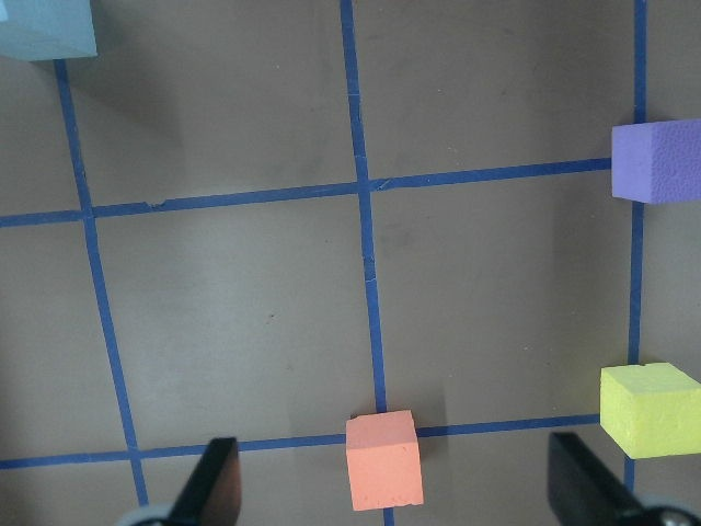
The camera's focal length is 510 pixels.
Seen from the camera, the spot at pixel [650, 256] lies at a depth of 17.6 inches.
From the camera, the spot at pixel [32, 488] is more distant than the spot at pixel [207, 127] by 2.9 inches.
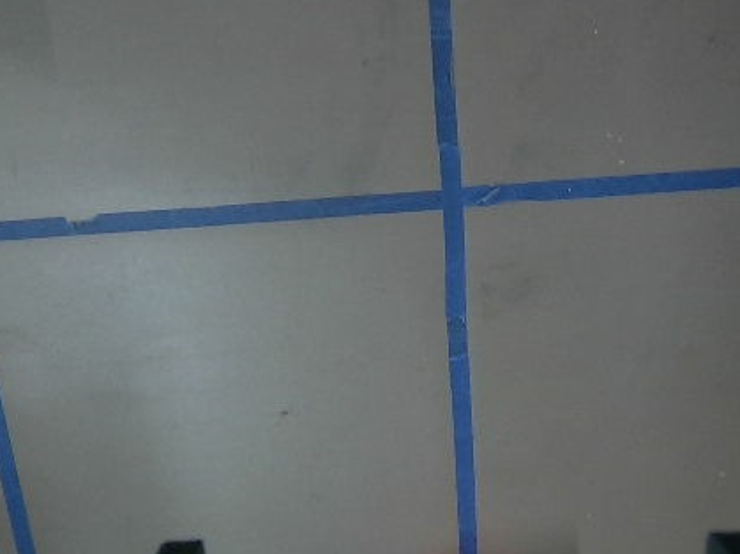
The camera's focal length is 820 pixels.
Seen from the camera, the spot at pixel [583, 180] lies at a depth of 15.4 inches.
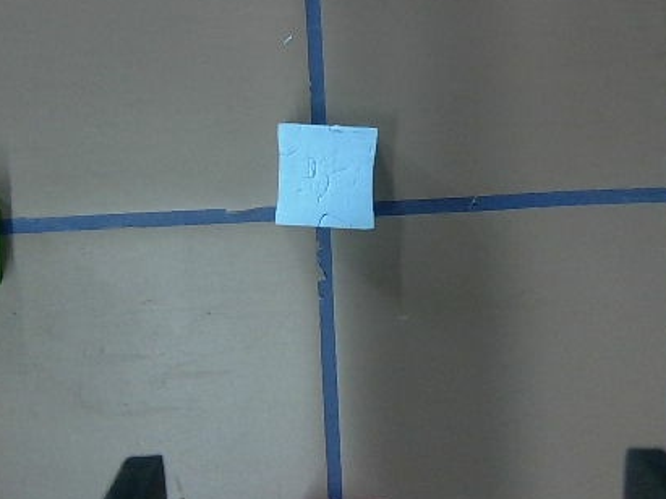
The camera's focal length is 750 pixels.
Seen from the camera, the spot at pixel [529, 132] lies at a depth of 19.2 inches.
